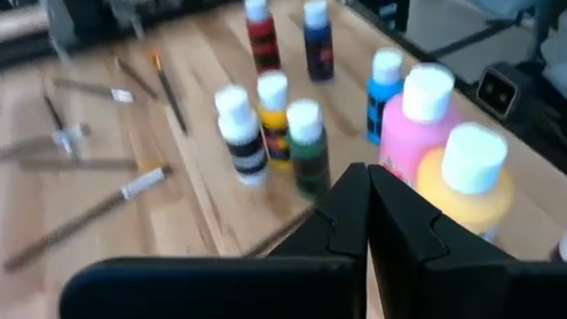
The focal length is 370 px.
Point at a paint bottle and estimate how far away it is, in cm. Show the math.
Location: (238, 127)
Edge pixels: (225, 139), (259, 130)
Size in pixels = √((259 − 225)² + (139 − 130)²) = 35 px
Real size ≈ 3.0 cm
Depth = focal length × real size / size in pixels = 370 × 3.0 / 35 = 31.7 cm
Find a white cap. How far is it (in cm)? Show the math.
Location: (475, 149)
Edge pixels: (460, 192), (484, 128)
Size in pixels = √((484 − 460)² + (192 − 128)²) = 68 px
Real size ≈ 3.4 cm
Depth = focal length × real size / size in pixels = 370 × 3.4 / 68 = 18.5 cm
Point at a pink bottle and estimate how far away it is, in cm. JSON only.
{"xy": [422, 116], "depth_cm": 21.6}
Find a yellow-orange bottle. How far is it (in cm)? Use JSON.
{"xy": [272, 80], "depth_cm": 32.1}
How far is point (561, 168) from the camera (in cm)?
36.2
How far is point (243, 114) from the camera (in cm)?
30.9
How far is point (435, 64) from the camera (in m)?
0.487
